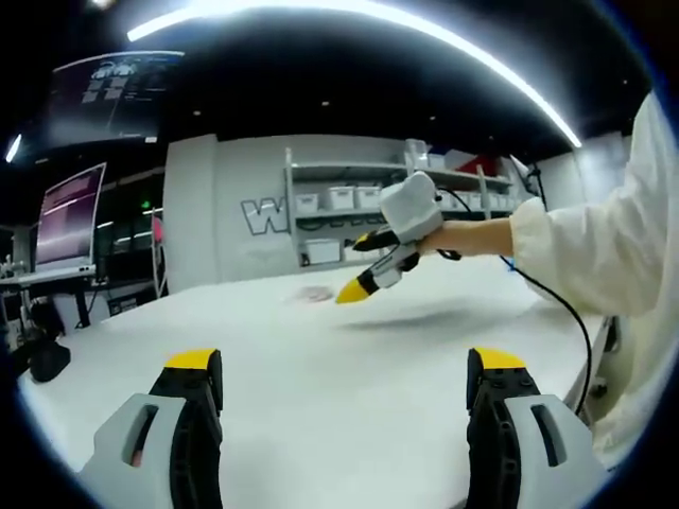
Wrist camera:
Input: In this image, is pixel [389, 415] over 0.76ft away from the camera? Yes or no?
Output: no
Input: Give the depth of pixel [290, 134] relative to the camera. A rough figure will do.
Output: around 10ft
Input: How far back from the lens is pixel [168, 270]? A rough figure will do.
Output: around 7ft
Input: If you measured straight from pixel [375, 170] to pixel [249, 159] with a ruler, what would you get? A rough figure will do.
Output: around 5ft
